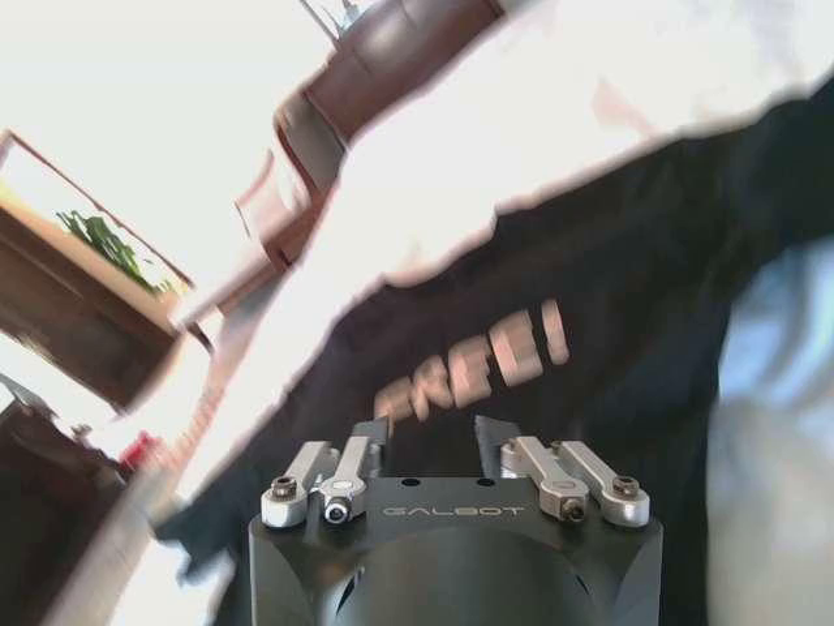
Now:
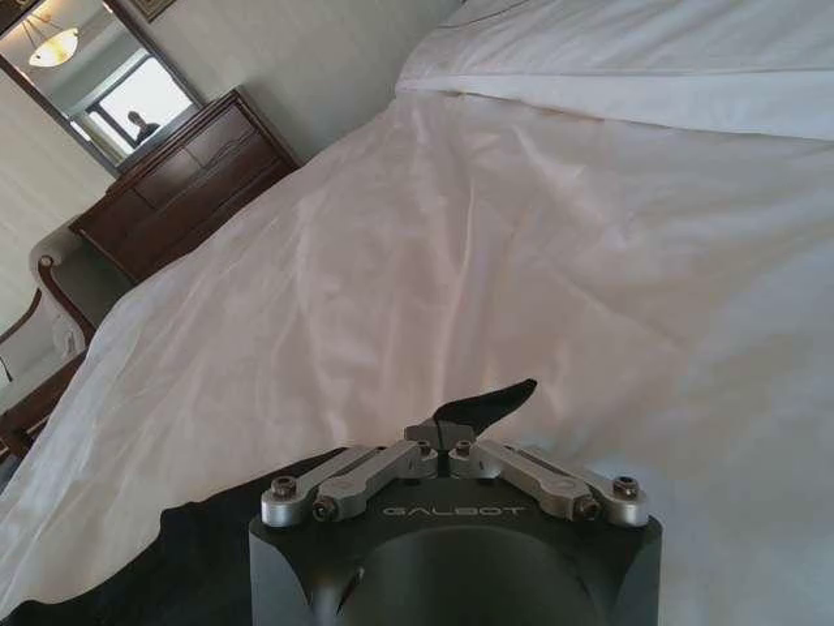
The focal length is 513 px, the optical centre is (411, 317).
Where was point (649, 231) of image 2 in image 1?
out of view
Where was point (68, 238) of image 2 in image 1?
[300, 103]
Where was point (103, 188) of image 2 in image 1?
[325, 57]
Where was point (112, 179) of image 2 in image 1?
[332, 47]
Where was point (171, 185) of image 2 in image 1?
[388, 49]
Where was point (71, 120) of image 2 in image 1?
out of view
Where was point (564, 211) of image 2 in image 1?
out of view
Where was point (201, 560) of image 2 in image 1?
[549, 231]
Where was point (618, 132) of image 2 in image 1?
out of view
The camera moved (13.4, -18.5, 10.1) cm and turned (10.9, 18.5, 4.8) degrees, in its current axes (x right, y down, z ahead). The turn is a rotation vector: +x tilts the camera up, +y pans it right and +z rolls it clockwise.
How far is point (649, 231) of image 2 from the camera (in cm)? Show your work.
Match in image 1: out of view, so can't triangulate
Depth ≈ 37.1 cm
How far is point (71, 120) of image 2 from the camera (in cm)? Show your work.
Match in image 1: out of view, so can't triangulate
Depth ≈ 285.4 cm
